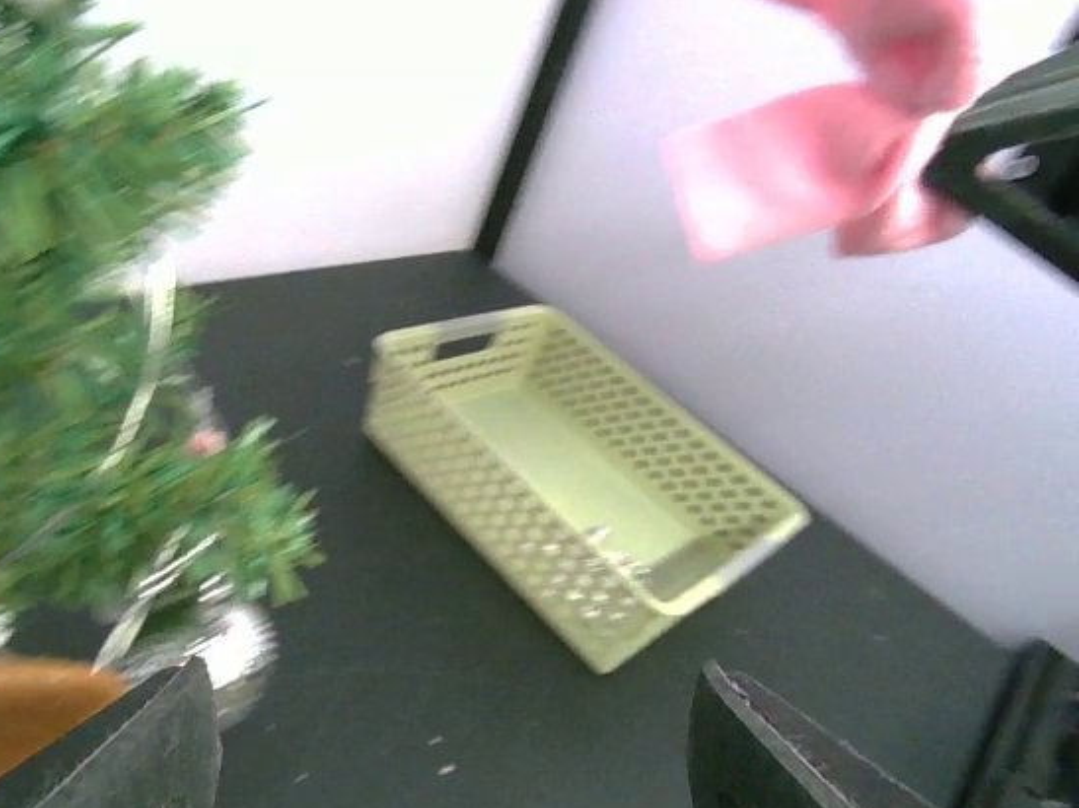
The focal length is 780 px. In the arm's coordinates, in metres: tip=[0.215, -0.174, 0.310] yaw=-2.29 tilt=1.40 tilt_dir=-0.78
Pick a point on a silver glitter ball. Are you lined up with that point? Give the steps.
Silver glitter ball: at (235, 637)
Spot straight below the gripper: below the picture
Error right in the picture ≈ -0.034 m
Error up in the picture ≈ 0.101 m
Picture right, in the arm's axes = (cos(yaw), sin(yaw)) = (cos(-2.29), sin(-2.29)) = (-0.659, -0.752)
Picture up, in the arm's axes = (-sin(yaw), cos(yaw)) = (0.752, -0.659)
Move = error right * picture right + error up * picture up = -0.034 * (-0.659, -0.752) + 0.101 * (0.752, -0.659) = (0.098, -0.041) m
Goal = tip + move = (0.215, -0.174) + (0.098, -0.041) = (0.313, -0.215) m
Length of the move = sqrt(0.098^2 + (-0.041)^2) = 0.106 m
Lined up (within 0.02 m)? 0.106 >= 0.02, so no
